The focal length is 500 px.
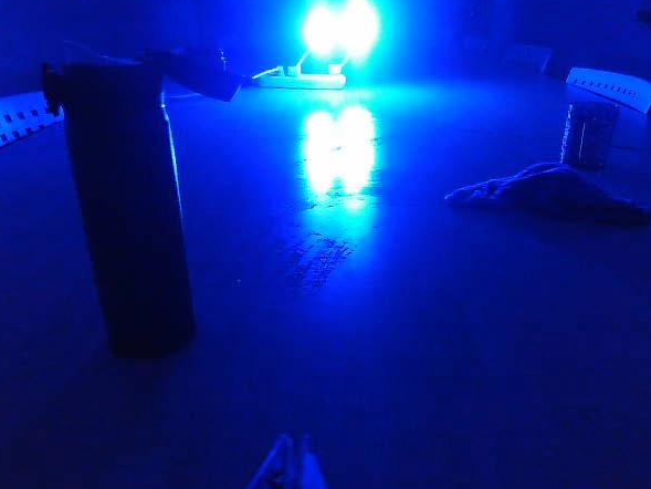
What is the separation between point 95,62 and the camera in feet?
0.970

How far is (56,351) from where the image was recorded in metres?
0.392

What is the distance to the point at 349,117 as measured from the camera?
1238 mm

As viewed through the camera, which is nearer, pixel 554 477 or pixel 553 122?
pixel 554 477

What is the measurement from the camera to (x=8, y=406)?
0.337 metres

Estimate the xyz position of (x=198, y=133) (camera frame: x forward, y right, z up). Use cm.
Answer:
(109.9, -27.5, 24.0)

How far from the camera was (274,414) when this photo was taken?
32.7 cm

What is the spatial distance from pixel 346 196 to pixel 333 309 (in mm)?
301

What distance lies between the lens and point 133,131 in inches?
12.16

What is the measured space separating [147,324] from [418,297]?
23.4cm

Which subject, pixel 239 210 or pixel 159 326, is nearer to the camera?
pixel 159 326

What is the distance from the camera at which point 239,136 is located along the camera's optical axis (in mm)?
1062

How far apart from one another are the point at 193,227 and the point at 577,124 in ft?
2.138

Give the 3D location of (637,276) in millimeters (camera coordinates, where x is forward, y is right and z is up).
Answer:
(493, 308, -31)

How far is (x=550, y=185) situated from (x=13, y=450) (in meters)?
0.622

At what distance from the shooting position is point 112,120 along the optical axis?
0.300 metres

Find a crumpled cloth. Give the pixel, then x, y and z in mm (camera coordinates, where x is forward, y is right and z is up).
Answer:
(550,191), at (645, 291, 68)

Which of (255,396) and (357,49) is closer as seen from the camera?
(255,396)
